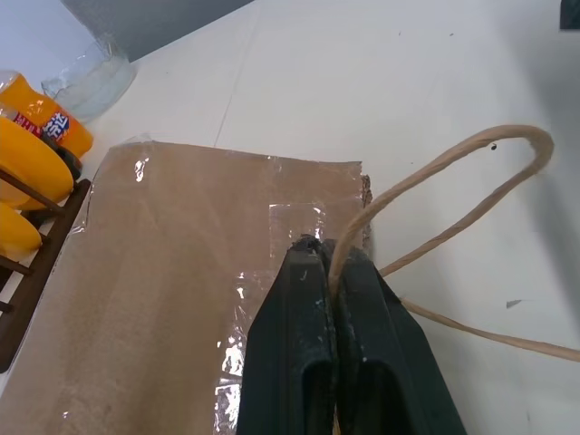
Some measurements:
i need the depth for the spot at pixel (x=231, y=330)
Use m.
about 0.119 m
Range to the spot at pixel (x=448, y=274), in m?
about 0.169 m
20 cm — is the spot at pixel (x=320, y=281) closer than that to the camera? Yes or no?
yes
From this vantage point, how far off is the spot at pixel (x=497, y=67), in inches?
about 9.1 in
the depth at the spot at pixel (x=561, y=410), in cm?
about 12.7 cm
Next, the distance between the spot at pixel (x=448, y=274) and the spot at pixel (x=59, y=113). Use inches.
about 19.6 in
